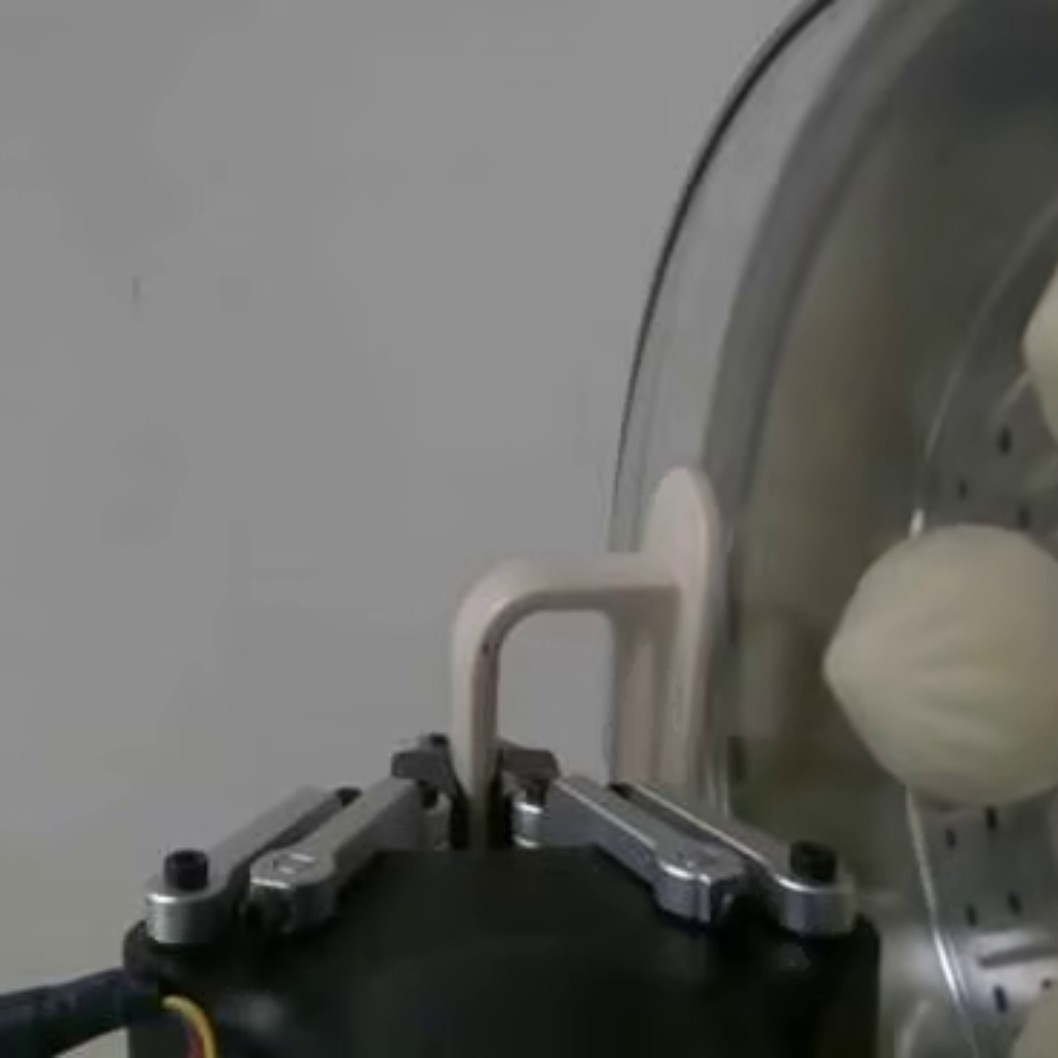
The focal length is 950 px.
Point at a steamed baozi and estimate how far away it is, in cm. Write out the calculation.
Position in the image: (958, 656)
Edge pixels: (957, 527), (957, 803)
Size in the image = 803 - 527 = 276 px
True size ≈ 7.2 cm
Distance = focal length * true size / size in the image = 950 * 7.2 / 276 = 24.8 cm
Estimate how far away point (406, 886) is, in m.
0.167
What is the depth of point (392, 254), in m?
0.456
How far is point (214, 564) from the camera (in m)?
0.478
